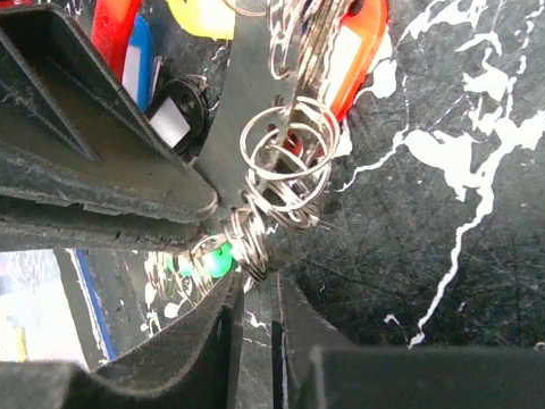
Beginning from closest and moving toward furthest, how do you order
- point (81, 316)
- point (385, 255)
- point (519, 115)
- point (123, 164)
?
1. point (519, 115)
2. point (385, 255)
3. point (123, 164)
4. point (81, 316)

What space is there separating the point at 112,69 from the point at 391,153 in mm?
95

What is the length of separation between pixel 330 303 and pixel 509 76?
0.246ft

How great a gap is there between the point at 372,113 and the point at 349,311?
0.053 metres

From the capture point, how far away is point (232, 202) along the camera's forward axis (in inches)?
6.09

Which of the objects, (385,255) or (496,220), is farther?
(385,255)

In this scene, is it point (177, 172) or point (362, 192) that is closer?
point (362, 192)

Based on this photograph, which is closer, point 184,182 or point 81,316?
point 184,182

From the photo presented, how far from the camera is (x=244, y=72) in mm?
131

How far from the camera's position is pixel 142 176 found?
141 millimetres

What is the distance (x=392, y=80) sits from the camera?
0.368 feet

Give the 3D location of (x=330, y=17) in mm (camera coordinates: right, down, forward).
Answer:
(14, -43, 115)

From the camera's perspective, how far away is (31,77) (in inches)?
5.34

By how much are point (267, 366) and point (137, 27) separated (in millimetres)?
134

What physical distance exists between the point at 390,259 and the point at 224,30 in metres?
0.076

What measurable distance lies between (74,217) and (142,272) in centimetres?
10.0

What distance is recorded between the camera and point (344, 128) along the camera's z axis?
0.410ft

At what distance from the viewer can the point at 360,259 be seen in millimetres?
127

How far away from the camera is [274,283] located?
158 millimetres

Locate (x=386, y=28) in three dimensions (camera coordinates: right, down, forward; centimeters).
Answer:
(2.6, -3.9, 11.2)

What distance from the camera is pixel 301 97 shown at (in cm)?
12.4

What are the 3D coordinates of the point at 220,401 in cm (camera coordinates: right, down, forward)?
(-1.1, 4.3, 10.5)

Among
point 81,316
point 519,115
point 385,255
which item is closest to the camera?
point 519,115
